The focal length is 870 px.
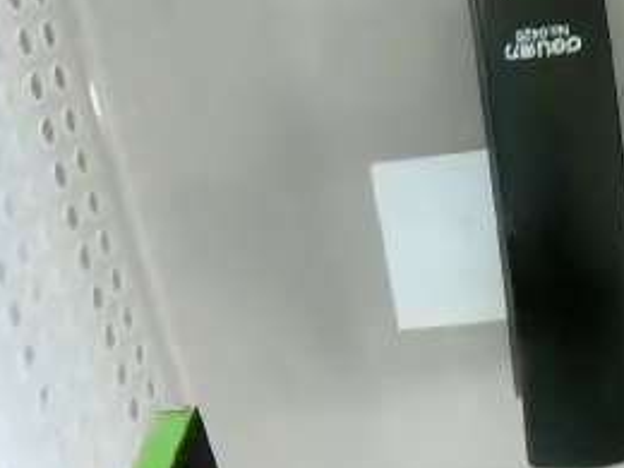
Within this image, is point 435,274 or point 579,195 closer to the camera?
point 579,195

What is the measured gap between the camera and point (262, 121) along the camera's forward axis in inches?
9.20

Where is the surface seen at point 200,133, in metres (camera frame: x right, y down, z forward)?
(-0.031, -0.028, 0.239)

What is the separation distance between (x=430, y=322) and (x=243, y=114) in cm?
7.9

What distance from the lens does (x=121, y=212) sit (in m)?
0.249

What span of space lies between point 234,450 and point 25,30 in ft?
0.477

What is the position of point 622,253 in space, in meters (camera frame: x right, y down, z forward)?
(0.066, 0.005, 0.178)

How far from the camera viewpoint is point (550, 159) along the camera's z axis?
17.7 cm

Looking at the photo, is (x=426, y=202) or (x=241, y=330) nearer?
(x=426, y=202)

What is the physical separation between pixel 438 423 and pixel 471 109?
0.097 metres

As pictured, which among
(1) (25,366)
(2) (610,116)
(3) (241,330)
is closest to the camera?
(2) (610,116)

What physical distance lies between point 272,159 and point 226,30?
3.7 centimetres

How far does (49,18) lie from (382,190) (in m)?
0.102

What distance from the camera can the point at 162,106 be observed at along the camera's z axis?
0.781ft

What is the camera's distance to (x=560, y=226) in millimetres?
179

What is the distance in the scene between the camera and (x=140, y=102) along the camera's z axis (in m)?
0.239

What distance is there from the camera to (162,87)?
0.775 feet

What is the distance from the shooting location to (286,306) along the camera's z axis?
0.828ft

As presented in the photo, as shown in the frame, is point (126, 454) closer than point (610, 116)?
No

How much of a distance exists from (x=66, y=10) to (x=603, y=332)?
0.163 metres

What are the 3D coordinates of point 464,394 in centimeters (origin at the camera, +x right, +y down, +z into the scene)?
(4.4, 4.8, 25.2)

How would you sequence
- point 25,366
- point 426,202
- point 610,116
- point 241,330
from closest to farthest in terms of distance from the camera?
point 610,116
point 25,366
point 426,202
point 241,330

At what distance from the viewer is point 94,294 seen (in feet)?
0.781
